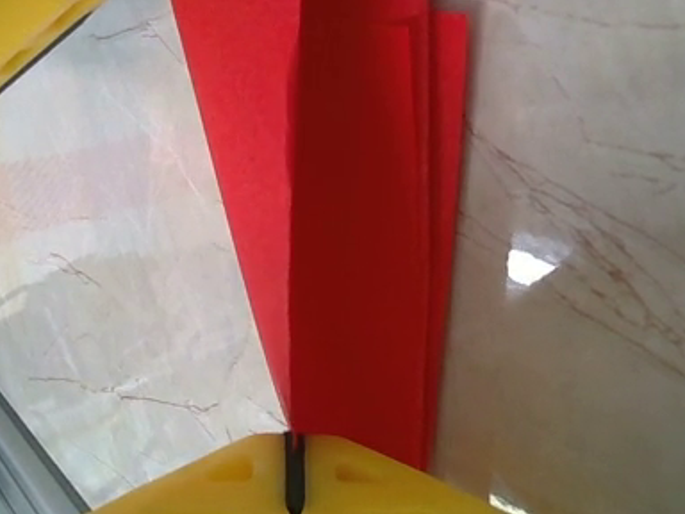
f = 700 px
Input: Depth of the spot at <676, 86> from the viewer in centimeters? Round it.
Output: roughly 6cm
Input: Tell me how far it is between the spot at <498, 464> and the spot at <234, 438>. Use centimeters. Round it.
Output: roughly 7cm
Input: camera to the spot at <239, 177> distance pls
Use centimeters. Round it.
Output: roughly 10cm
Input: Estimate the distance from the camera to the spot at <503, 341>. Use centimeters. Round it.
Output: roughly 8cm
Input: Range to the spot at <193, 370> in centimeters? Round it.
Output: roughly 15cm
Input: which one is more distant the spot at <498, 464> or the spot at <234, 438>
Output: the spot at <234, 438>
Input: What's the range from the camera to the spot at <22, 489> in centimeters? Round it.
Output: roughly 32cm
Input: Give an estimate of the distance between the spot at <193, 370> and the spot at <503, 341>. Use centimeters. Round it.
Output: roughly 8cm
